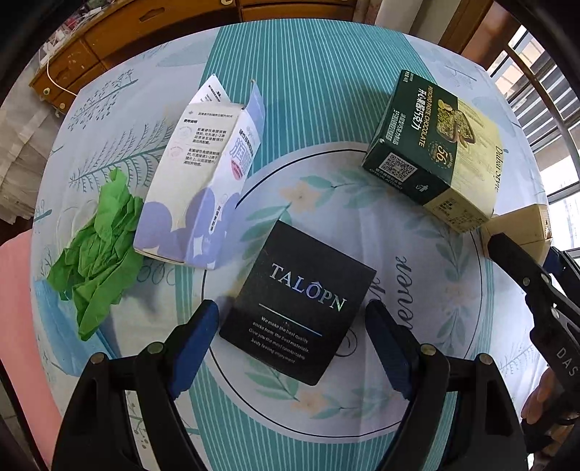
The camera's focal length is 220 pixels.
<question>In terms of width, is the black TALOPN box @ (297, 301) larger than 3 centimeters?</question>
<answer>Yes</answer>
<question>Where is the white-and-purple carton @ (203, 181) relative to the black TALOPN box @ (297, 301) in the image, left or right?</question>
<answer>left</answer>
